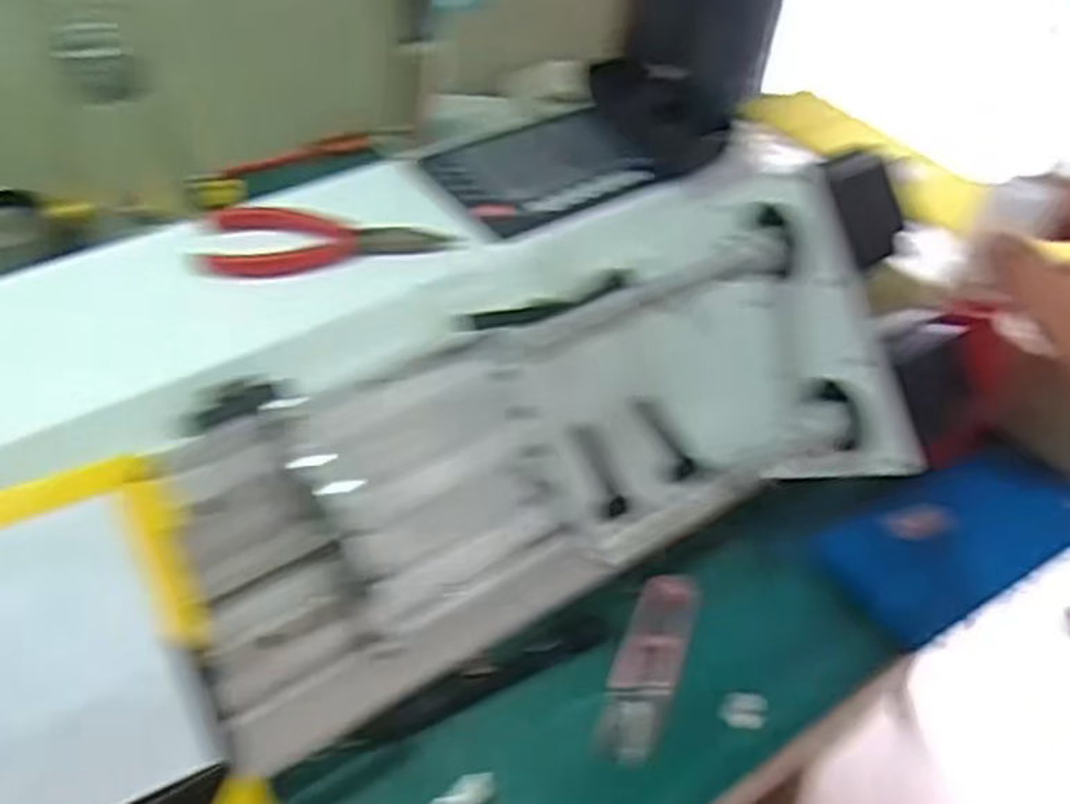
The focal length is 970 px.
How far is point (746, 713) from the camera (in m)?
0.45
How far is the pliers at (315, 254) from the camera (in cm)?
48.3
